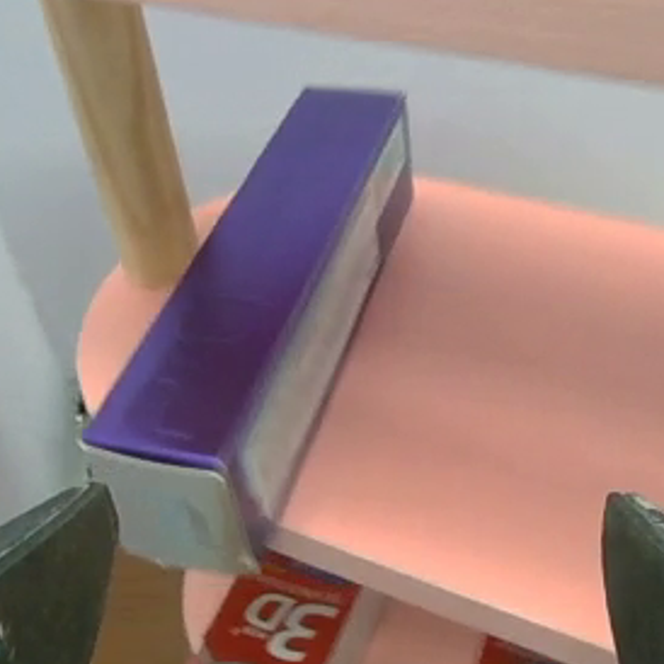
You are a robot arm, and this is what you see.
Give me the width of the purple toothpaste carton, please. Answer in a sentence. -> The purple toothpaste carton measures 5.8 cm across.
